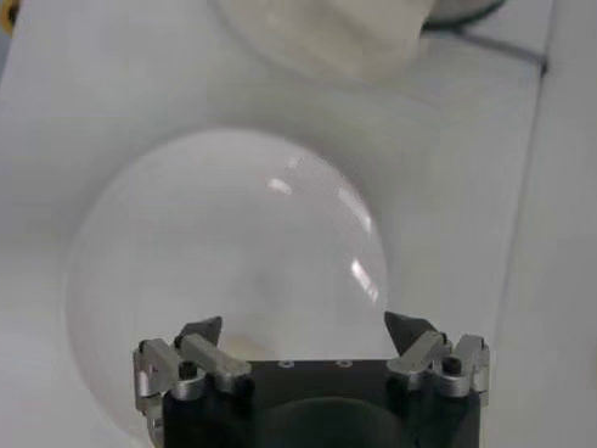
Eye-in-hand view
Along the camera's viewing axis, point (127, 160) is 0.374 m out.
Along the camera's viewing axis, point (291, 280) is 0.424 m out.
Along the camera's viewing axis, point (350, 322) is 0.437 m out.
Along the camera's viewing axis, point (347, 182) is 0.420 m out.
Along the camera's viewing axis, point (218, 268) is 0.398 m out.
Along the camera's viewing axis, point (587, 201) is 0.471 m out.
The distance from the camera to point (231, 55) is 0.410 m.
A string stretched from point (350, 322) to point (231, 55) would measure 0.307 m.
